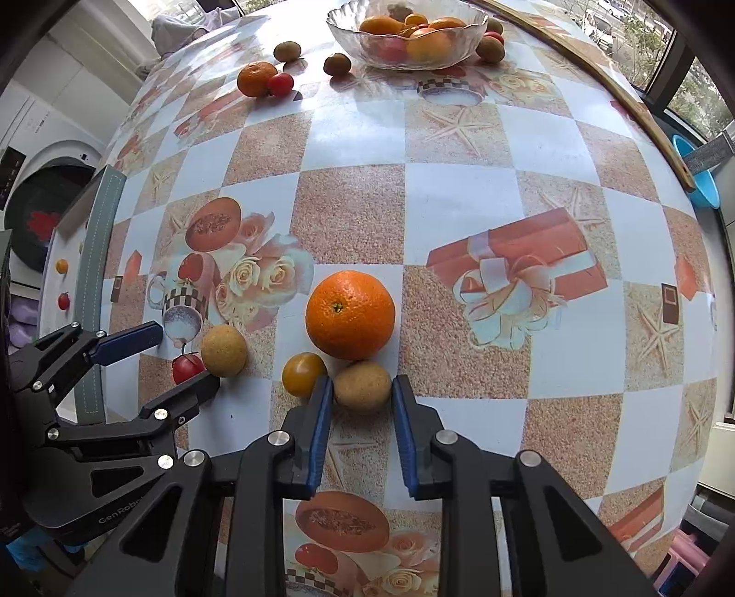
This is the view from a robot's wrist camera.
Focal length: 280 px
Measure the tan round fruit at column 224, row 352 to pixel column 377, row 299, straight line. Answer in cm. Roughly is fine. approximately 8 cm
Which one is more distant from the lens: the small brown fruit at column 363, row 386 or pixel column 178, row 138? pixel column 178, row 138
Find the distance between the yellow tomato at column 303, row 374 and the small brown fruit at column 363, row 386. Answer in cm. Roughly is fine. approximately 3 cm
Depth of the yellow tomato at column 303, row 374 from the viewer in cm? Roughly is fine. approximately 13 cm
